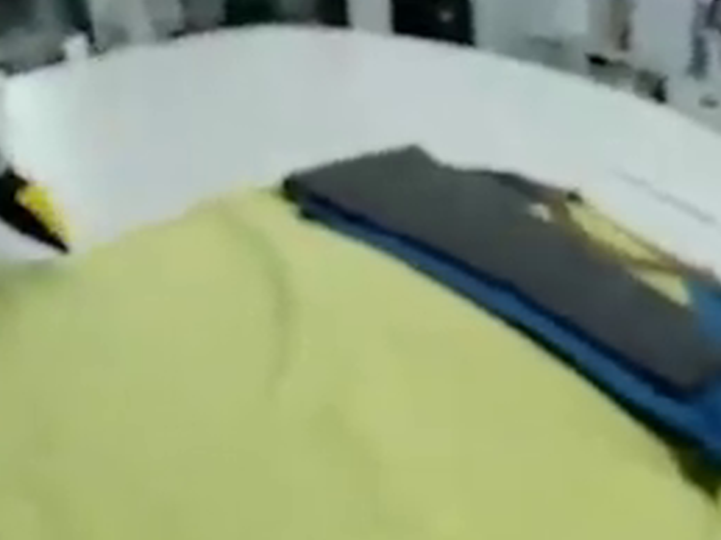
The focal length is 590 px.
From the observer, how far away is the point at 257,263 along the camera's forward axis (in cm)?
32.7

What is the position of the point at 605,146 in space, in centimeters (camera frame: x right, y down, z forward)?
(26.0, -14.6, 58.2)

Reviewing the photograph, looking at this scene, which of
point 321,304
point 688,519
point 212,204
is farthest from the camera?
point 212,204

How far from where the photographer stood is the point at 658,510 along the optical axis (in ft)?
0.602

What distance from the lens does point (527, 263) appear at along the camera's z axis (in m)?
0.331

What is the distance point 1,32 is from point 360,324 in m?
4.792

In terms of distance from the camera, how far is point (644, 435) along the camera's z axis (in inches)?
8.57

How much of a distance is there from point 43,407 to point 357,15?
3240 mm

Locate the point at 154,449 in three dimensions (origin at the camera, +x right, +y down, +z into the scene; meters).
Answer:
(-0.077, 0.066, 0.203)

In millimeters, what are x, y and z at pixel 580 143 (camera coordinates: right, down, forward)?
(229, -143, 576)

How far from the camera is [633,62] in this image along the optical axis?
7.799 ft

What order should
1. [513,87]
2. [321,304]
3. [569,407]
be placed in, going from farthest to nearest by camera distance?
[513,87] > [321,304] > [569,407]

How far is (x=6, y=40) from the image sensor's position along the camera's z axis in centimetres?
377.3

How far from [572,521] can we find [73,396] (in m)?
0.208

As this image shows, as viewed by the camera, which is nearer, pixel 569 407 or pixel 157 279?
pixel 569 407

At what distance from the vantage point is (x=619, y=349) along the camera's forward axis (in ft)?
0.883

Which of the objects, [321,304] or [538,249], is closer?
[321,304]

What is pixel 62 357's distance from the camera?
25.4cm

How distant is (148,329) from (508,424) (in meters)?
0.171

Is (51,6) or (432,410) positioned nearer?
(432,410)

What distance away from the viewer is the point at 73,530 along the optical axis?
0.168 meters

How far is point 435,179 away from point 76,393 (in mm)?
297

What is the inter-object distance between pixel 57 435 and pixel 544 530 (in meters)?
0.191
